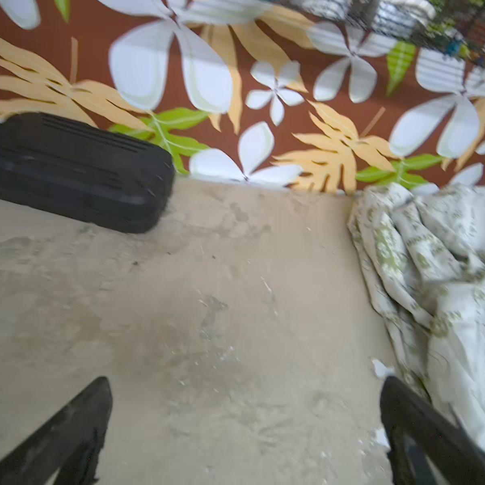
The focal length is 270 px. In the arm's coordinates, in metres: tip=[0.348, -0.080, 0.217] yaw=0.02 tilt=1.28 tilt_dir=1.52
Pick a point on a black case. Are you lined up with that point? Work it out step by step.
Black case: at (47, 162)
Where the gripper would land, going straight down: (192, 481)
Offset right in the image ~ -0.231 m
Offset up in the image ~ 0.281 m
Image right, in the arm's axes = (cos(yaw), sin(yaw)) = (cos(0.02), sin(0.02)) = (1.000, 0.020)
Image up, in the arm's axes = (-sin(yaw), cos(yaw)) = (-0.020, 1.000)
Move = offset right * image right + offset up * image up = -0.231 * (1.000, 0.020) + 0.281 * (-0.020, 1.000) = (-0.237, 0.276) m
Goal = tip + move = (0.348, -0.080) + (-0.237, 0.276) = (0.111, 0.196) m
Length of the move = sqrt((-0.237)**2 + 0.276**2) = 0.364 m
Lined up (within 0.02 m)? 0.364 >= 0.02, so no
